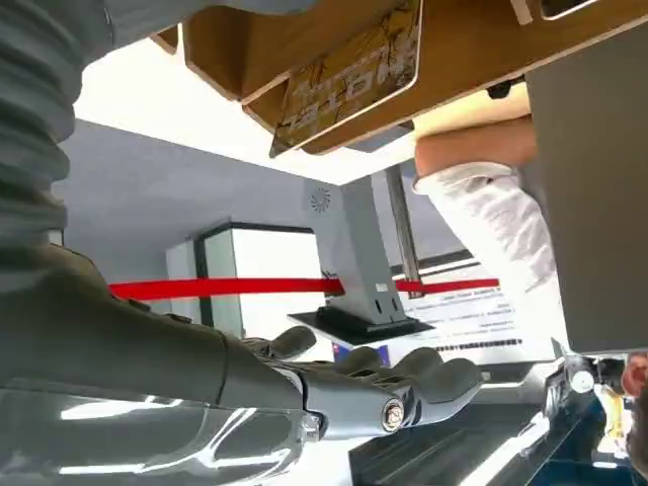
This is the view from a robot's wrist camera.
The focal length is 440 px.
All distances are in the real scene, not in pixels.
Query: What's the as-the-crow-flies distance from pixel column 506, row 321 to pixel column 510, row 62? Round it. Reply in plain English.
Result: 289 inches or so.
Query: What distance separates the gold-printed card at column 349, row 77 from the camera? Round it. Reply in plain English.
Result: Depth: 5 inches.
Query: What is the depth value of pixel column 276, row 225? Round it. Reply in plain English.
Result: That's 154 inches.
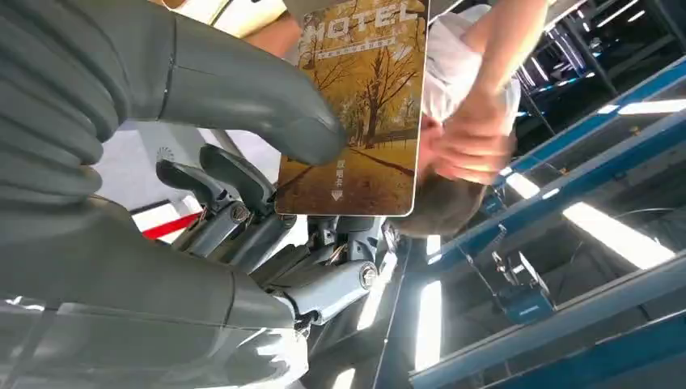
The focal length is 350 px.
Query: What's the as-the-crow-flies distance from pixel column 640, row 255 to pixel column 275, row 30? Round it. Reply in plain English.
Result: 108 inches or so.
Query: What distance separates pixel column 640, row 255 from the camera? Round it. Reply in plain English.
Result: Depth: 90 inches.
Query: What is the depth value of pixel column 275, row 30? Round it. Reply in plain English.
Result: That's 26 inches.
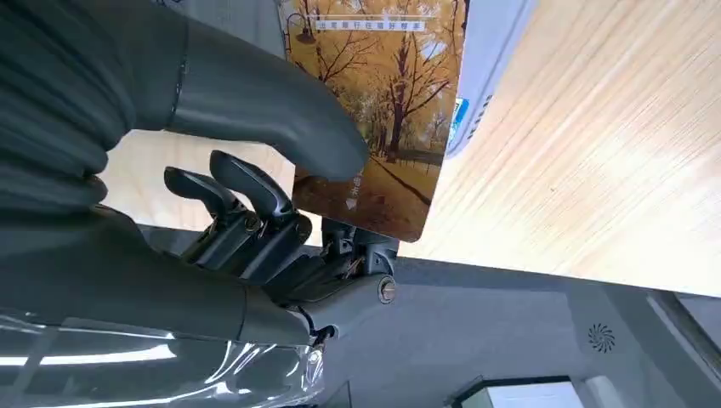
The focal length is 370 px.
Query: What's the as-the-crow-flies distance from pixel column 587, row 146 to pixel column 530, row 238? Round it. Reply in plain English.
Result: 3 inches or so.
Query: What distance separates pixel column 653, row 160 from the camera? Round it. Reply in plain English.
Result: Depth: 9 inches.
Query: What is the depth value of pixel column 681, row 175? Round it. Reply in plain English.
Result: That's 10 inches.
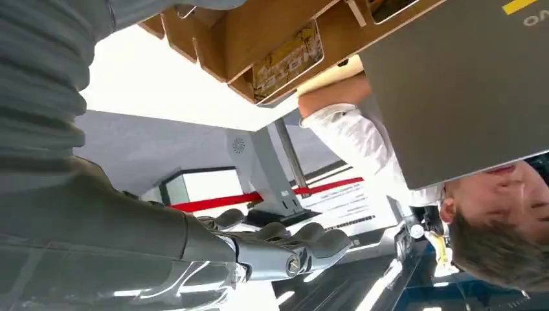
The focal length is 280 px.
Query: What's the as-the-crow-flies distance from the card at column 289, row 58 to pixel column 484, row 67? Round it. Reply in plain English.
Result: 9 inches or so.
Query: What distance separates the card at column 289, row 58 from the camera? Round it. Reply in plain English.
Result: Depth: 7 inches.
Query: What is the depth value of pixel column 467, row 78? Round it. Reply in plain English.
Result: That's 12 inches.
